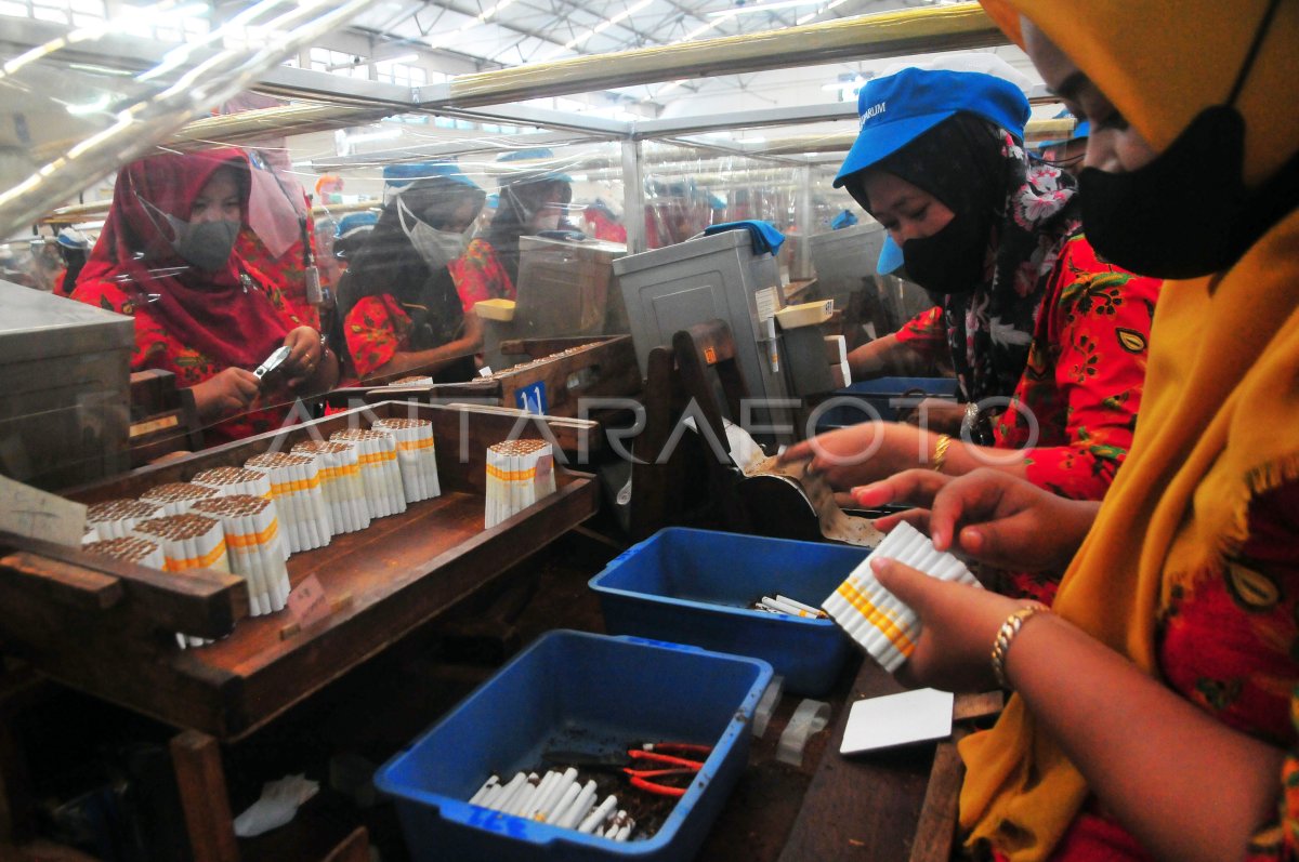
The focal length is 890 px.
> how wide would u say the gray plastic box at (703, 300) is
Approx. 322 mm
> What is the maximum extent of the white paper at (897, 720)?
Approx. 100 mm
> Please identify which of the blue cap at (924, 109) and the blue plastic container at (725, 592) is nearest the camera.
The blue cap
